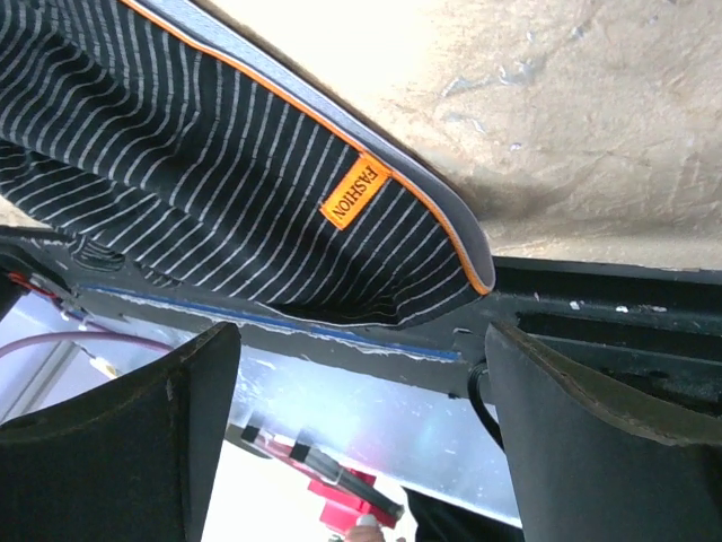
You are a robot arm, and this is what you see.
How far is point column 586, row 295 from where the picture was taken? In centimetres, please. Point column 586, row 295 sits about 16.5 centimeters away.
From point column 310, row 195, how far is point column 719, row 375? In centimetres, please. They're about 15.2 centimeters apart.
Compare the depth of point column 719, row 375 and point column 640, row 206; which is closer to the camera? The closer one is point column 640, row 206.
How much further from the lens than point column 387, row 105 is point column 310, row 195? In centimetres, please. Roughly 2.6 centimeters farther from the camera.
